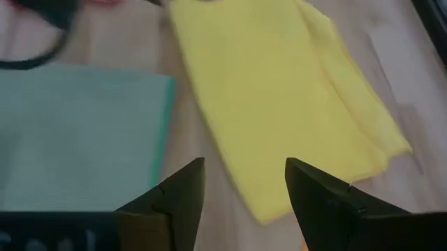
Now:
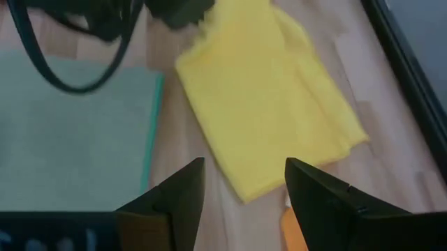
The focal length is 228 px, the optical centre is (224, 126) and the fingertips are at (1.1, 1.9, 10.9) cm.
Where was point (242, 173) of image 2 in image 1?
[258, 189]
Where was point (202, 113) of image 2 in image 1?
[209, 113]
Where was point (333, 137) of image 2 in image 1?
[366, 147]
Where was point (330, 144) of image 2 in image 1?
[361, 156]
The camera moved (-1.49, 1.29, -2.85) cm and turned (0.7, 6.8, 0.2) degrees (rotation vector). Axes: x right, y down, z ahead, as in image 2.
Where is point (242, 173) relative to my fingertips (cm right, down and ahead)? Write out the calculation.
Same point in image 1: (258, 189)
Lens distortion: small
With the camera's turn undone = (258, 189) rotated by (-0.7, -6.8, -0.2) degrees = (231, 191)
Disparity in y = 191 − 173 = 18 px
Pixels from centre = 191 − 126 = 65 px
Depth = (focal length × move down − pixels from centre × move ahead) / disparity = (228 × 1.29 − 65 × (-2.85)) / 18 = (294.12 − (-185.25)) / 18 = 479.37 / 18 = 26.6 cm
Right of the camera = (x − centre x) × depth / focal length = (242 − 224) × 26.6 / 228 = 2.1 cm
Down from the camera = (y − centre y) × depth / focal length = (173 − 126) × 26.6 / 228 = 5.5 cm
From the fingertips = (right, down, depth) − fingertips = (2.1, 5.5, 26.6) − (1.1, 1.9, 10.9) = (1.0, 3.6, 15.7) cm
Would closing now pinch that exact spot? no
